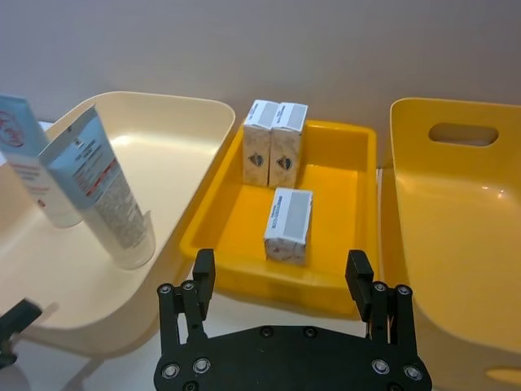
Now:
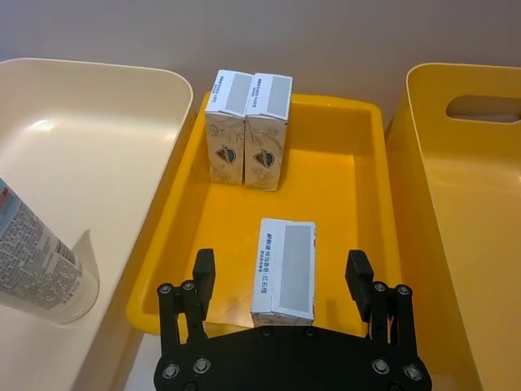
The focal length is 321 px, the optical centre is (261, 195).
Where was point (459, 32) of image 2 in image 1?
[430, 76]
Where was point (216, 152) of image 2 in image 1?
[249, 157]
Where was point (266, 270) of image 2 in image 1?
[276, 216]
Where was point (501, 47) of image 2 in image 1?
[463, 87]
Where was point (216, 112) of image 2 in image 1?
[251, 125]
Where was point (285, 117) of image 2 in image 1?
[299, 130]
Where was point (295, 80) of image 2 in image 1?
[310, 108]
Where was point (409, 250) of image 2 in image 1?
[384, 222]
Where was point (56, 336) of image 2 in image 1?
[122, 277]
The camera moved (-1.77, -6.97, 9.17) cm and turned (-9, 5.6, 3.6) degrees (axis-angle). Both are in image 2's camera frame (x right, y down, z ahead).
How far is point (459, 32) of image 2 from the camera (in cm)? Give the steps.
Same point in image 1: (430, 76)
Lens distortion: small
With the camera's turn undone = (430, 76) rotated by (9, -5.6, -3.6) degrees = (393, 12)
Disparity in x = 393 − 459 = -66 px
Pixels from centre = 393 − 261 = 132 px
Depth = (focal length × move right − pixels from centre × move ahead) / disparity = (321 × (-1.77) − 132 × 9.17) / (-66) = (-568.17 − 1210.44) / (-66) = -1778.61 / (-66) = 26.9 cm
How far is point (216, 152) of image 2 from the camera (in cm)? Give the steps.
Same point in image 1: (249, 157)
Lens distortion: small
With the camera's turn undone = (249, 157) rotated by (9, -5.6, -3.6) degrees = (212, 106)
Disparity in y = 106 − 152 = -46 px
Pixels from centre = 106 − 195 = -89 px
Depth = (focal length × move down − pixels from centre × move ahead) / disparity = (321 × (-6.97) − (-89) × 9.17) / (-46) = (-2237.37 − (-816.13)) / (-46) = -1421.24 / (-46) = 30.9 cm
